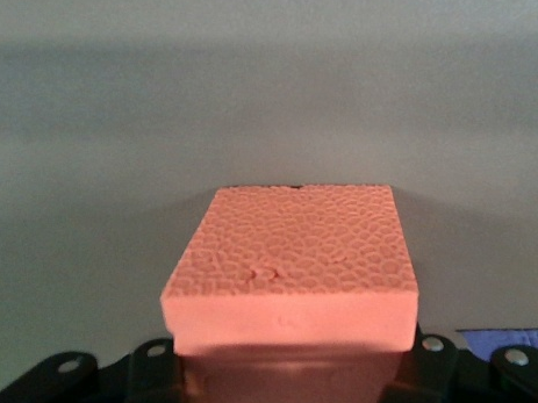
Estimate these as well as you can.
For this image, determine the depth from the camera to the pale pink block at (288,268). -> 11.4 centimetres
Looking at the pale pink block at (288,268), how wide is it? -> 6.0 centimetres
